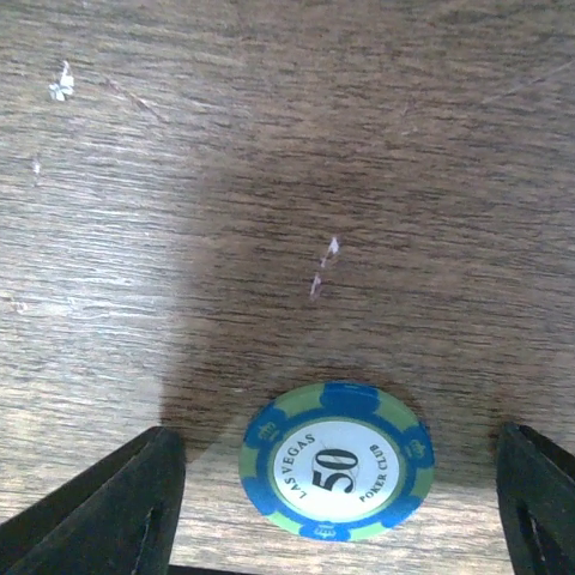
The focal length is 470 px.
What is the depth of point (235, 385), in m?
0.091
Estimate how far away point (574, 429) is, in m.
0.094
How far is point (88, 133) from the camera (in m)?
0.073
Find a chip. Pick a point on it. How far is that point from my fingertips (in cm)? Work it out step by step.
Where the fingertips would meet: pixel (339, 456), depth: about 9.5 cm
Chip: pixel (338, 460), depth: about 9.3 cm
Forward = object depth - fingertip depth = 9.3 - 9.5 = -0.2 cm
Right of the fingertips: about 0.0 cm
Down from the fingertips: about 0.0 cm
Total distance = sqrt(forward^2 + right^2 + down^2) = sqrt((-0.2)^2 + 0.0^2 + 0.0^2) = 0.2 cm
